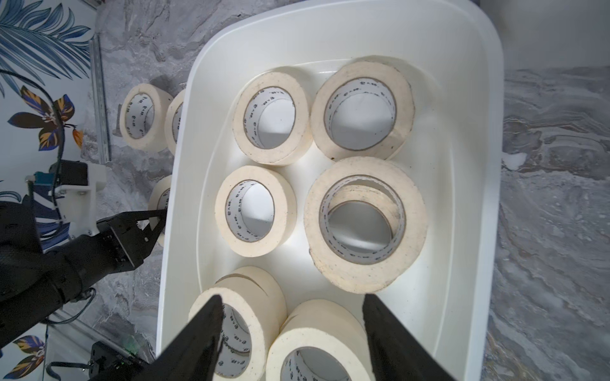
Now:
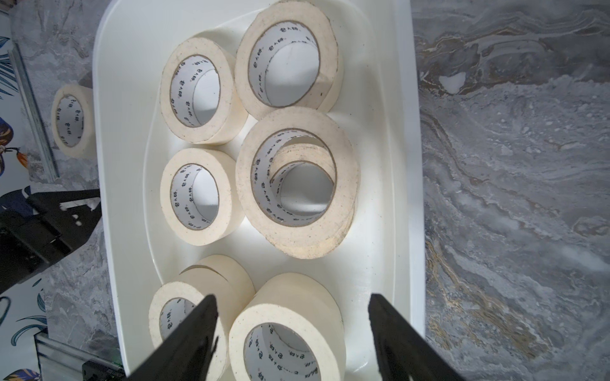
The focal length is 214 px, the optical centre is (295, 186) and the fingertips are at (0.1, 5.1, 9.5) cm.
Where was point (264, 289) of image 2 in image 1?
[303, 311]
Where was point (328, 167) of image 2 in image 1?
[388, 213]
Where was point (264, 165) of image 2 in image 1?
[329, 199]
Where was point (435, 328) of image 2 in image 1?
out of view
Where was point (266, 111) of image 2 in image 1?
[338, 151]
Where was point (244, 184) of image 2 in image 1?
[312, 214]
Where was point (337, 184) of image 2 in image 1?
[404, 233]
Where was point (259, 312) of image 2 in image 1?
[305, 335]
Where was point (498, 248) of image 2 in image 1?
[538, 321]
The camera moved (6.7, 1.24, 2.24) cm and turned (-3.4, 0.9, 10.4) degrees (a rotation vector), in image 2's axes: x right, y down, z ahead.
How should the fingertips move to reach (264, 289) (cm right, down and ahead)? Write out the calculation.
Same point in image 1: (303, 311)
Lens distortion: small
Without the rotation = (303, 311) rotated by (3.4, -0.9, -10.4) degrees = (320, 291)
Parallax in x = 320 - 264 = 56 px
Pixels from centre = 320 - 295 = 25 px
Depth = (focal length * move right - pixels from centre * move ahead) / parallax = (214 * 6.7 - 25 * 2.24) / 56 = (1433.8 - 56) / 56 = 1377.8 / 56 = 24.6 cm
Right of the camera ≈ -3.5 cm
Down from the camera ≈ 11.0 cm
Offset = (right, down, depth) - fingertips = (-3.5, 11.0, 24.6) - (0.1, 5.1, 9.5) = (-3.6, 5.9, 15.1) cm
Is that point where the fingertips would close? no
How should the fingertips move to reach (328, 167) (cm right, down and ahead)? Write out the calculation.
Same point in image 1: (388, 213)
Lens distortion: small
Without the rotation = (388, 213) rotated by (3.4, -0.9, -10.4) degrees = (386, 183)
Parallax in x = 386 - 328 = 58 px
Pixels from centre = 386 - 295 = 91 px
Depth = (focal length * move right - pixels from centre * move ahead) / parallax = (214 * 6.7 - 91 * 2.24) / 58 = (1433.8 - 203.84) / 58 = 1229.96 / 58 = 21.2 cm
Right of the camera ≈ 3.3 cm
Down from the camera ≈ -1.7 cm
Offset = (right, down, depth) - fingertips = (3.3, -1.7, 21.2) - (0.1, 5.1, 9.5) = (3.2, -6.8, 11.7) cm
Is that point where the fingertips would close? no
